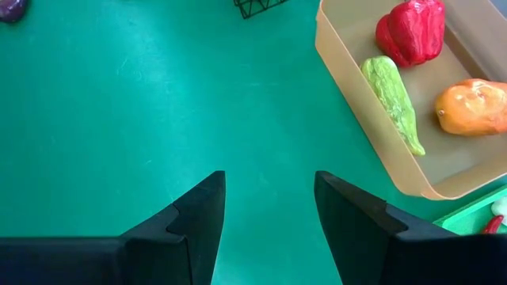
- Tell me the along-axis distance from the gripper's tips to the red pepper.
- Approximately 226 mm.
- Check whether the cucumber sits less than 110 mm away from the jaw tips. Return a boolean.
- False
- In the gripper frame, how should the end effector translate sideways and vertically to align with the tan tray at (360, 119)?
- Right 120 mm and down 29 mm.
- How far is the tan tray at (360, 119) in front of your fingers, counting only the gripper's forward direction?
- Approximately 204 mm.
